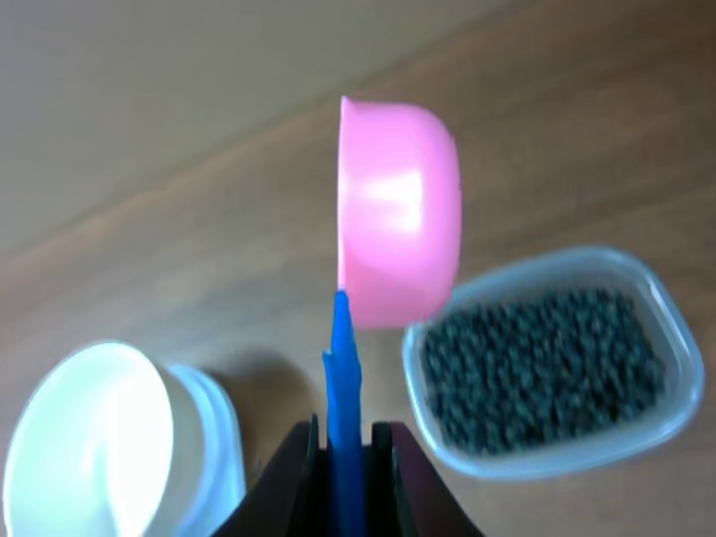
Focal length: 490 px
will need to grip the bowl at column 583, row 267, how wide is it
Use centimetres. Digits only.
15.9
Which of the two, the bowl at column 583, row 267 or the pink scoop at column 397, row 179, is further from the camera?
bowl
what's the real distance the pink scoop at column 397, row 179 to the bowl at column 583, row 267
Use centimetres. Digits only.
21.2
